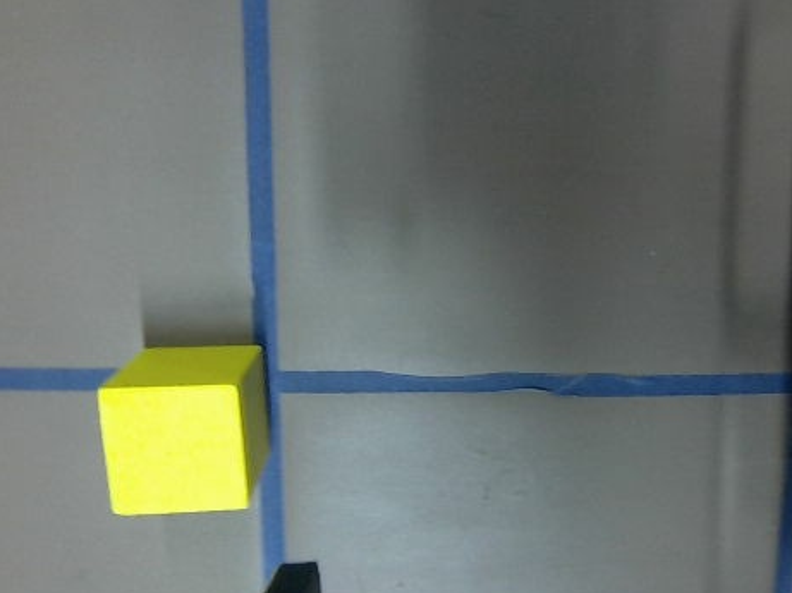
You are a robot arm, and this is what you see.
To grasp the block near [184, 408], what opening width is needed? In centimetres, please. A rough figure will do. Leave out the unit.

6

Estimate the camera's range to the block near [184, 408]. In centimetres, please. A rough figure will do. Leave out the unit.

30

